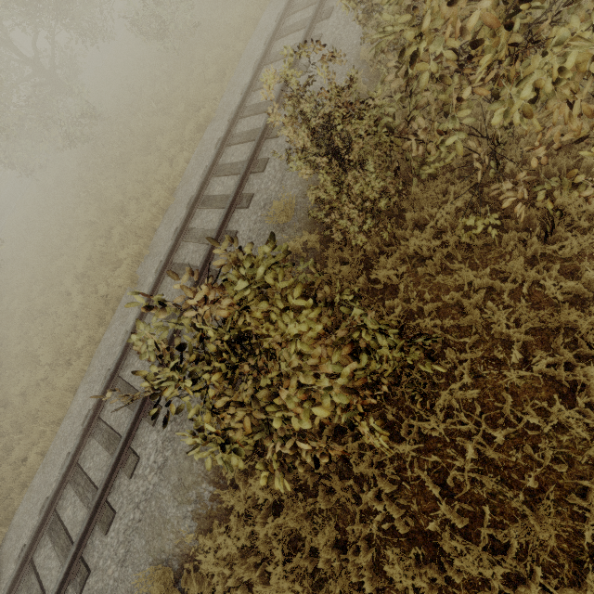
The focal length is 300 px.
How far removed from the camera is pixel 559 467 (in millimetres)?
3432

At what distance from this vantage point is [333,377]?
289 centimetres

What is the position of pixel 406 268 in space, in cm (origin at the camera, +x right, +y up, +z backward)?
(198, 51, -535)

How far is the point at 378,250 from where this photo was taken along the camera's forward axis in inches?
204

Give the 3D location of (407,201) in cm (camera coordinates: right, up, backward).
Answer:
(195, 167, -521)

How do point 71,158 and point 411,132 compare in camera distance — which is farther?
point 71,158

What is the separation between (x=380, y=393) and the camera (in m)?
4.09

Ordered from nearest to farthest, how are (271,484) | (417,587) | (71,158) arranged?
(417,587) < (271,484) < (71,158)

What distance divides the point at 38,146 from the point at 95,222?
7.07 meters

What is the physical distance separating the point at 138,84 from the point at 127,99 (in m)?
1.02

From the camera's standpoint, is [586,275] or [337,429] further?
[337,429]

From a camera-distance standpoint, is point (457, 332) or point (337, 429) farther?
point (337, 429)

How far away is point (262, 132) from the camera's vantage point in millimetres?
7637

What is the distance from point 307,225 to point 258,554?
5970mm

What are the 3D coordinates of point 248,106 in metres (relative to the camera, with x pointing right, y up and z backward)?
(-1.44, 5.65, -8.80)

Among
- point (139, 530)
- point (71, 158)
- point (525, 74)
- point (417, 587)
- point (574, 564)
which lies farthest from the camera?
point (71, 158)

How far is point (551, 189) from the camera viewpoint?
14.9 ft

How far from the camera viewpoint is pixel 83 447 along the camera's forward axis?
692 cm

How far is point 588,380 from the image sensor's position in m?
3.56

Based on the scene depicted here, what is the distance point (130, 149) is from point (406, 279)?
1394 cm

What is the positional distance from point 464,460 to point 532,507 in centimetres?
77

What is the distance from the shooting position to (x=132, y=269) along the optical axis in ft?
30.8

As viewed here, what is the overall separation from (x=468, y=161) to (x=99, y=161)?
16.7 meters
